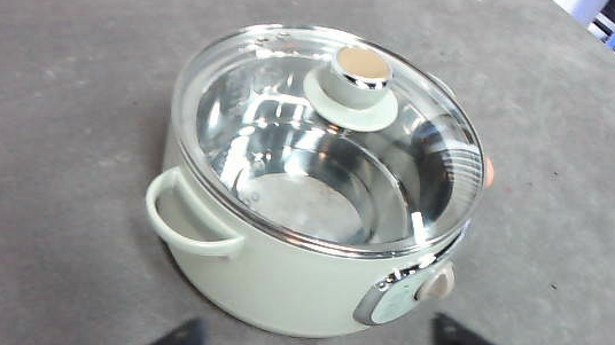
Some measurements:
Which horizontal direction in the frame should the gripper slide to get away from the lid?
left
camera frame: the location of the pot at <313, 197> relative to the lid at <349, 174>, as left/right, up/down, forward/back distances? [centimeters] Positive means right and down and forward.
(-3.5, +2.3, -0.3)
